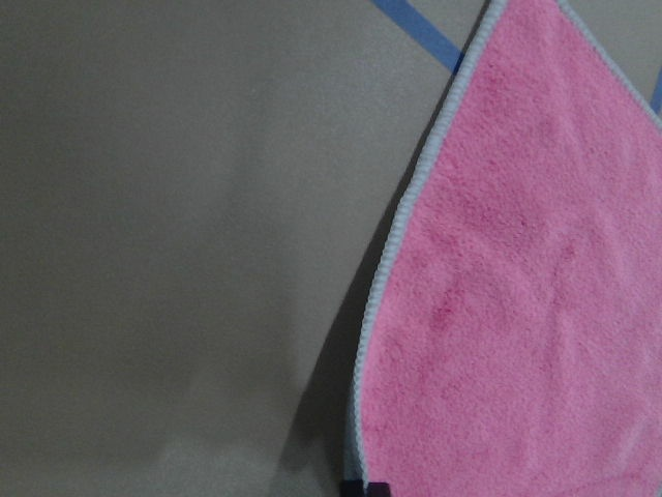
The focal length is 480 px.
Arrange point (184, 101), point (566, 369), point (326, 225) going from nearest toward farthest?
point (184, 101) → point (326, 225) → point (566, 369)

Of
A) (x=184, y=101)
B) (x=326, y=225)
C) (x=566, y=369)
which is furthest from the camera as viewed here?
(x=566, y=369)

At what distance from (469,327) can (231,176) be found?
4.61 inches

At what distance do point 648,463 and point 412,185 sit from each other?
0.743 feet

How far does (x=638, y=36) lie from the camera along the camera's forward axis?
0.251 metres

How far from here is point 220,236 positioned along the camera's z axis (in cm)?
15.5

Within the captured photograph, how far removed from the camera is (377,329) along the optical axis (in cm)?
18.1

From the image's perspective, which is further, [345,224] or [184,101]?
[345,224]

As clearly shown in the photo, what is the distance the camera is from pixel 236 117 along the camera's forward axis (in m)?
0.155

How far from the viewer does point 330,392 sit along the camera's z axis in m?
0.177

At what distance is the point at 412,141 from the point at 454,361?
0.092 m

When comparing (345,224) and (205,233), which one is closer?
(205,233)

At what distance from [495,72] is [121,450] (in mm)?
199

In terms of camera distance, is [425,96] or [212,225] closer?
[212,225]

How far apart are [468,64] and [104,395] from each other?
0.590 feet

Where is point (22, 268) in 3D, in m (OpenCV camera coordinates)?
(-0.084, 0.005, 0.130)

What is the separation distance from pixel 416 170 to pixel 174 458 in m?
0.133

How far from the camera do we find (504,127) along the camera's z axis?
0.206 meters

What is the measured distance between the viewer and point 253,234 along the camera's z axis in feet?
0.525

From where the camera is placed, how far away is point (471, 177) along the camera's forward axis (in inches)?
7.85

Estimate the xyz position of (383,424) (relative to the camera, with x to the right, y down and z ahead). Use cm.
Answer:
(2.0, 6.7, 18.6)

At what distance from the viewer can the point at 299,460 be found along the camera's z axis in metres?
0.173

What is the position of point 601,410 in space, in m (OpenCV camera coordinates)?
(0.141, 0.083, 0.249)
